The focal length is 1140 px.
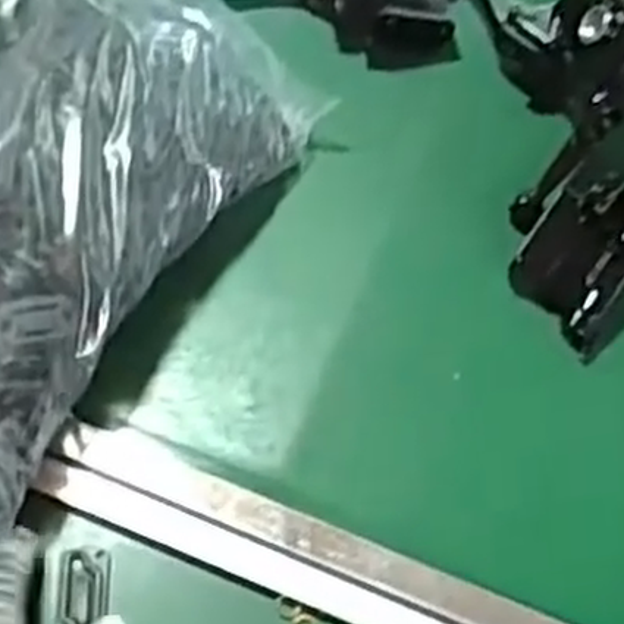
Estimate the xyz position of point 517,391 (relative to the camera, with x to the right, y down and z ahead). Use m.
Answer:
(0.104, 0.041, 0.589)

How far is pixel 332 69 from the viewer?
2.157 feet

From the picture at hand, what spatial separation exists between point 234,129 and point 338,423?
0.16 m

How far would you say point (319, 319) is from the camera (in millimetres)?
595

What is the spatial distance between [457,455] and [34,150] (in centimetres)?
25.5

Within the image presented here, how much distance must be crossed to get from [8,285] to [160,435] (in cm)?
11.0

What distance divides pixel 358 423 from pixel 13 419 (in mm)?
172

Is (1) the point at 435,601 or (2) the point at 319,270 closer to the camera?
(1) the point at 435,601

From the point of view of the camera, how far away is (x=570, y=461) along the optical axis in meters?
0.58

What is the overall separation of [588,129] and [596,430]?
16.3 centimetres

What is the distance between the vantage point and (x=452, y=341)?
59.5 cm

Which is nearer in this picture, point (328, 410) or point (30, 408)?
point (30, 408)

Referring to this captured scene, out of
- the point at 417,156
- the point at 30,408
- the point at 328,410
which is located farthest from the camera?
the point at 417,156

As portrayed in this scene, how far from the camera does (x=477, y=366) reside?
1.936 ft

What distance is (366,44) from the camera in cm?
65.8

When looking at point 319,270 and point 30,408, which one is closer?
point 30,408

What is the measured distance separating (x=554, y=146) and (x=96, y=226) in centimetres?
27.3

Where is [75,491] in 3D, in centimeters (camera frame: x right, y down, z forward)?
(-11.5, 8.7, 54.4)

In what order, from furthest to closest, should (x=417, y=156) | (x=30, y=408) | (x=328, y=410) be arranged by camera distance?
(x=417, y=156)
(x=328, y=410)
(x=30, y=408)

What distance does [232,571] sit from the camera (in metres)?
0.53

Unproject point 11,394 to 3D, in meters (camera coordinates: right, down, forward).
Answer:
(-0.134, 0.036, 0.498)

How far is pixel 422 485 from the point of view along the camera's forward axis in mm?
574

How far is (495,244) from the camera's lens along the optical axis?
624 mm
